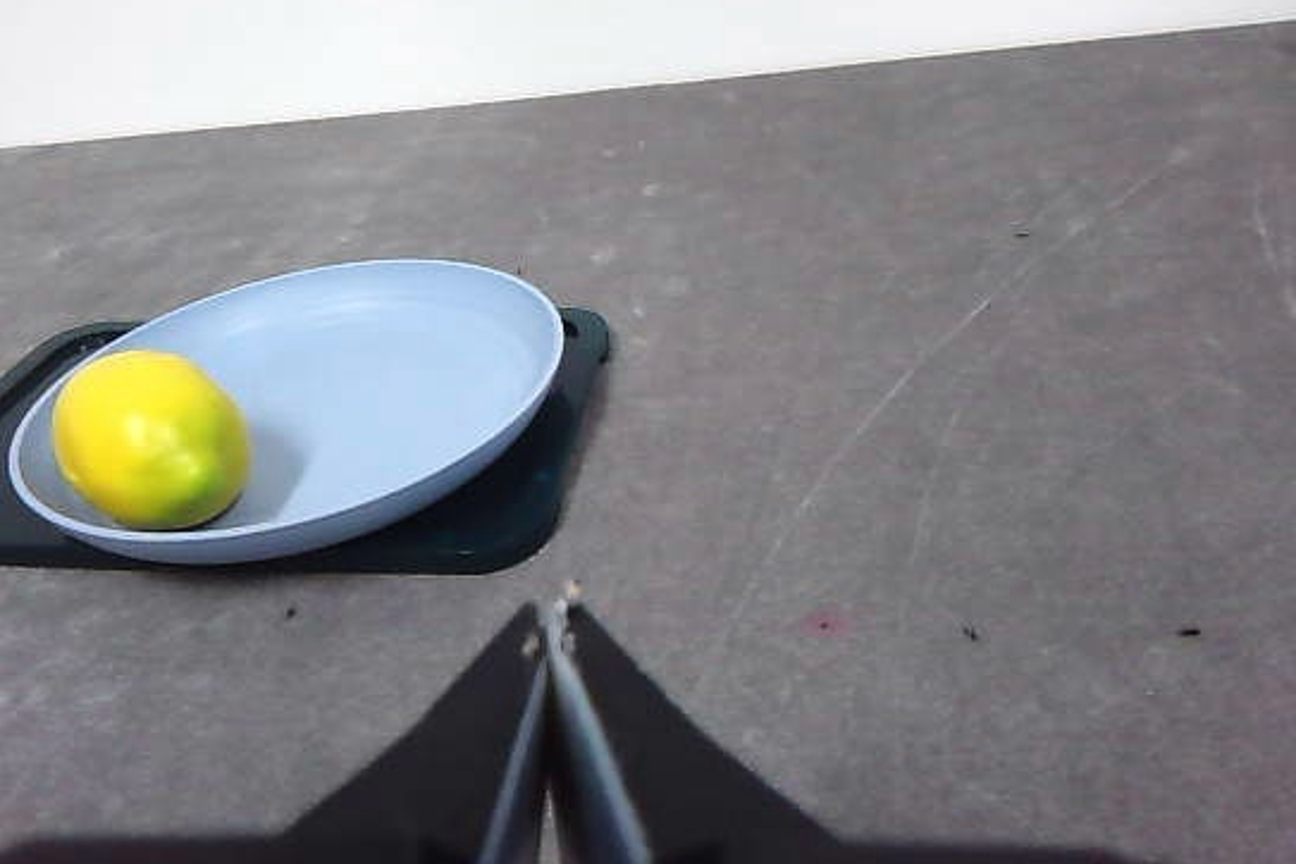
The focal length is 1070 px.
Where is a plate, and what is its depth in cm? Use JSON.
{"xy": [380, 378], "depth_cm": 42.7}
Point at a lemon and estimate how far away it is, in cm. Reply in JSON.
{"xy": [153, 445], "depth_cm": 32.8}
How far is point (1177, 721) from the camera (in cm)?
25.5
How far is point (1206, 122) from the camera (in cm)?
55.1
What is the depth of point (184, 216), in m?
0.662
